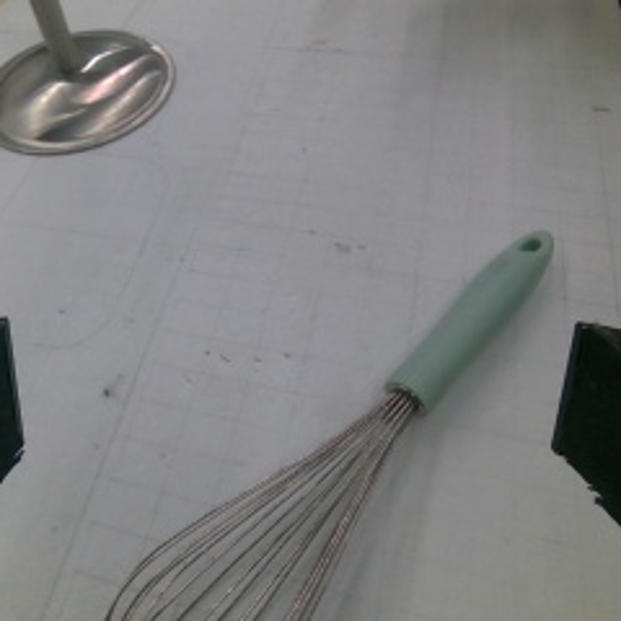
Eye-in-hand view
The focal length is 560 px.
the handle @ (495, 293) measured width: 2.0 cm
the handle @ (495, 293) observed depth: 26.1 cm
